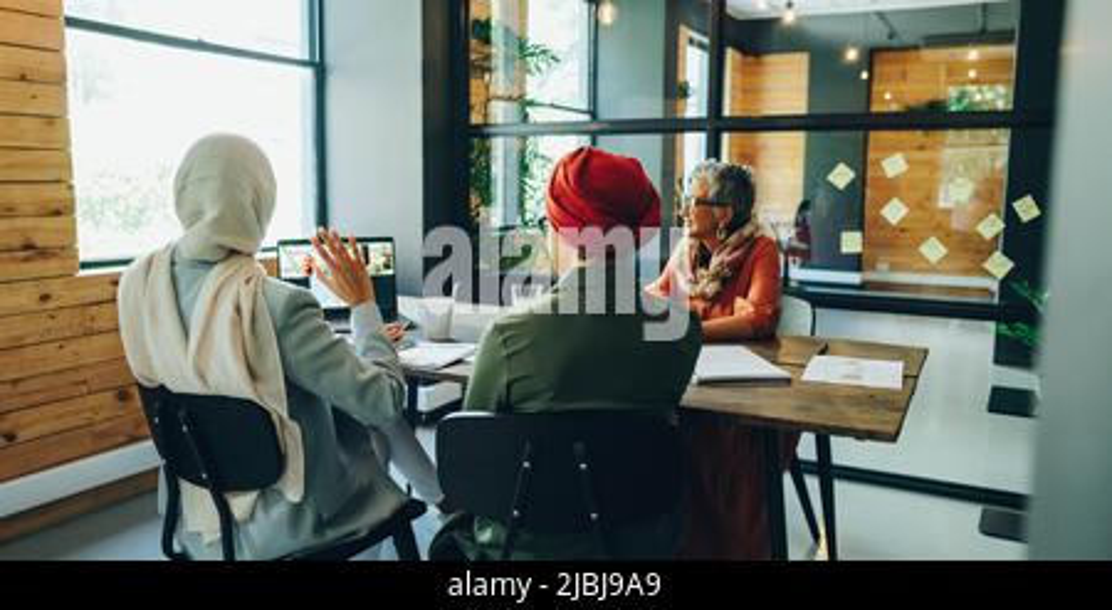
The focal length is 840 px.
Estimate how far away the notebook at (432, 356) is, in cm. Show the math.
Opposite edges: (398, 352), (471, 354)
Real size ≈ 19.0 cm
Size in the image = √((471 - 398)² + (354 - 352)²) = 73 px
Distance from the camera = focal length × real size / size in the image = 840 × 19.0 / 73 = 218.6 cm
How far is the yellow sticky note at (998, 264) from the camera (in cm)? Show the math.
Opposite edges: (988, 256), (1007, 273)
Real size ≈ 10.2 cm
Size in the image = √((1007 - 988)² + (273 - 256)²) = 25 px
Distance from the camera = focal length × real size / size in the image = 840 × 10.2 / 25 = 342.7 cm
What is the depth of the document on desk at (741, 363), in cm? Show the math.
Opposite edges: (691, 377), (790, 375)
Real size ≈ 23.1 cm
Size in the image = √((790 - 691)² + (377 - 375)²) = 99 px
Distance from the camera = focal length × real size / size in the image = 840 × 23.1 / 99 = 196.0 cm
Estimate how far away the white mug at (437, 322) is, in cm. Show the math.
Opposite edges: (436, 297), (436, 341)
Real size ≈ 12.5 cm
Size in the image = 341 - 297 = 44 px
Distance from the camera = focal length × real size / size in the image = 840 × 12.5 / 44 = 238.6 cm
